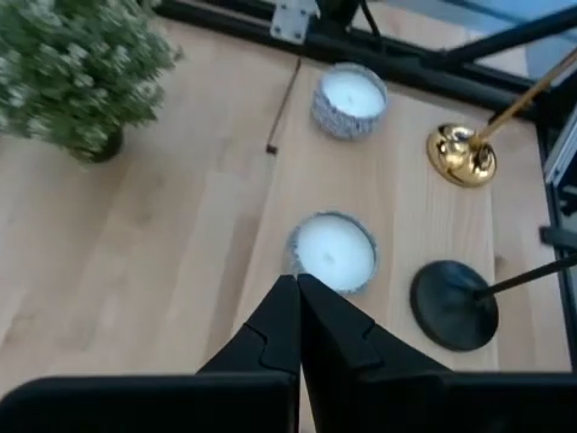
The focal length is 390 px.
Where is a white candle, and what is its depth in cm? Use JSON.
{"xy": [333, 245], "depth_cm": 26.8}
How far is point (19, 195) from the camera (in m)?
0.429
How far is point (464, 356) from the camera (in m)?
0.280
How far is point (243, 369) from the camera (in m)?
0.058
